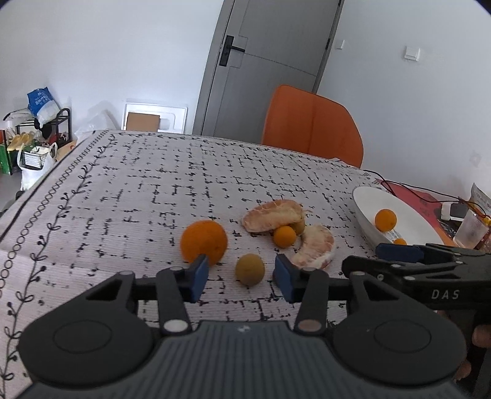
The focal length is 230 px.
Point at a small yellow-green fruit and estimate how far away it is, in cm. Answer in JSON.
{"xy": [249, 269], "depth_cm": 18.6}
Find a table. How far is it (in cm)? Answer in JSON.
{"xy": [129, 190], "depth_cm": 25.4}
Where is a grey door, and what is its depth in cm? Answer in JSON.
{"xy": [263, 61], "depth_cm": 141.2}
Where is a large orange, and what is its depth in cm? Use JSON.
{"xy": [204, 241], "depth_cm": 18.1}
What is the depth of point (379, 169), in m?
1.065
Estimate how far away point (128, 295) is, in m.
0.072
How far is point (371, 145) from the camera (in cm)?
111.8
